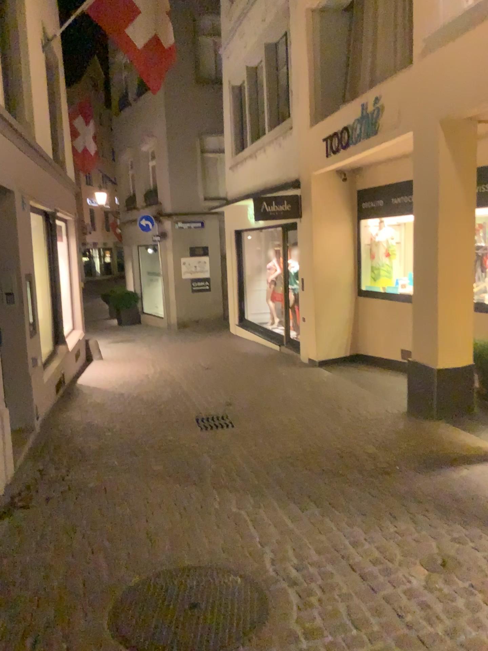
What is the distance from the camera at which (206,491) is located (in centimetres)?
380

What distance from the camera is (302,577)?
2.67m

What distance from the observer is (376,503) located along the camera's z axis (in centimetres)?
346

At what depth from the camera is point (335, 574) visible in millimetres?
2672

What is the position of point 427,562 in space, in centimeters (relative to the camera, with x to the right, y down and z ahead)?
(93, 123, 273)

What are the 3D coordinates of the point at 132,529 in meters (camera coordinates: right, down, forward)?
(-0.66, 1.26, 3.23)

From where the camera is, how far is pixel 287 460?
14.3ft

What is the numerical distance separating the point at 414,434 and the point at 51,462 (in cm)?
308

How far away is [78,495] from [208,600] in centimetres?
157

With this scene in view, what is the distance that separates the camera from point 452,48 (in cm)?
438

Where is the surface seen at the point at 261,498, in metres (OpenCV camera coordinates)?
(0.13, 1.21, 3.65)

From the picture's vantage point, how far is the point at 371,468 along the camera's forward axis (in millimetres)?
4082

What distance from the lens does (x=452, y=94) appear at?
4.49m

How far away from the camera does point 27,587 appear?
2639mm

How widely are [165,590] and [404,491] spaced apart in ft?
5.86
